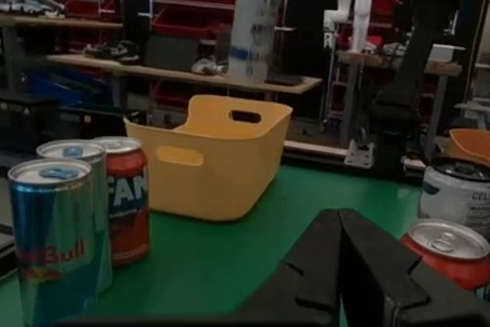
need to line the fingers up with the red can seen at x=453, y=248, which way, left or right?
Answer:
Right
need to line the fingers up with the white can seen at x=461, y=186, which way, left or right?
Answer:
Right
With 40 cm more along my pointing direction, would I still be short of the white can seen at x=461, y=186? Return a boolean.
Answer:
False
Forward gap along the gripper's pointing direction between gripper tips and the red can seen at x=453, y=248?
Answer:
Approximately 13.1 cm
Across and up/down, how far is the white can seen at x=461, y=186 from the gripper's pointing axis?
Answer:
11.0 cm to the right, 6.5 cm down
